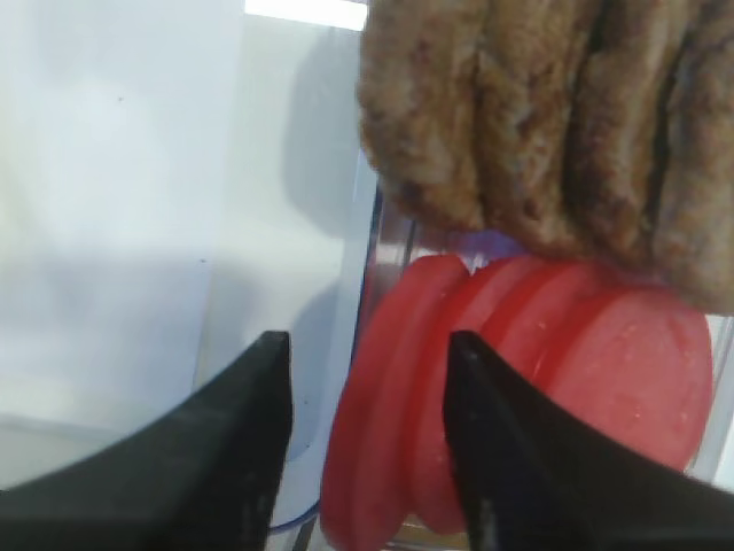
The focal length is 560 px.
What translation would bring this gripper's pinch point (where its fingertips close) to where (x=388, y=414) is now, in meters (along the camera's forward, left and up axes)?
(0.000, -0.004, -0.009)

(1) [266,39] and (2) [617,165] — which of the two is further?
(1) [266,39]

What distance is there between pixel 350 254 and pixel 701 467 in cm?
14.4

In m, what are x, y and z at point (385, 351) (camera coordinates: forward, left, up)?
(0.118, -0.003, -0.020)

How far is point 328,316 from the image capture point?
0.625 feet

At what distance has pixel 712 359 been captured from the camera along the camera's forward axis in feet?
0.60

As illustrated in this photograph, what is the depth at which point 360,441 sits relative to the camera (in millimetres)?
116

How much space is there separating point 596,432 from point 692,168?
2.73 inches

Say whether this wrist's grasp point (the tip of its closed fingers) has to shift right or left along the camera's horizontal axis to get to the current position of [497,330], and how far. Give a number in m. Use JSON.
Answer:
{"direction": "right", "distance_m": 0.033}

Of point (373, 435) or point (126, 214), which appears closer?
point (373, 435)

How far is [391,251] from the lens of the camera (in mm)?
186

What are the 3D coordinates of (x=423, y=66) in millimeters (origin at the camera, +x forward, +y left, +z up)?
(101, -10, 35)

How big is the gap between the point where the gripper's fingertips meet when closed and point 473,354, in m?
0.03

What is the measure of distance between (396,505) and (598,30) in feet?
0.39

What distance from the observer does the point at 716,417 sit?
0.19m

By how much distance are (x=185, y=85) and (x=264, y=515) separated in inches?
5.31

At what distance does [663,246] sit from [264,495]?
0.10 meters

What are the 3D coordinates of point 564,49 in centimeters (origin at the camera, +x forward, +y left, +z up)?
(11.6, -4.0, 4.3)

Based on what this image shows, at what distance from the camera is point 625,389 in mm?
161

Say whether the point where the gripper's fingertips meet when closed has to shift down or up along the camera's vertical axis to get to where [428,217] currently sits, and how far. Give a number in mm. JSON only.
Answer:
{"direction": "up", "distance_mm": 34}

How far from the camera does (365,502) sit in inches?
4.91

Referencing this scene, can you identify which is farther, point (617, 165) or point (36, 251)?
point (36, 251)

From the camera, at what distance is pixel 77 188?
18.6 cm

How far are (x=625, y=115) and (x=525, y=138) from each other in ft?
0.07

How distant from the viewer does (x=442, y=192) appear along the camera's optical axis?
11.7 cm
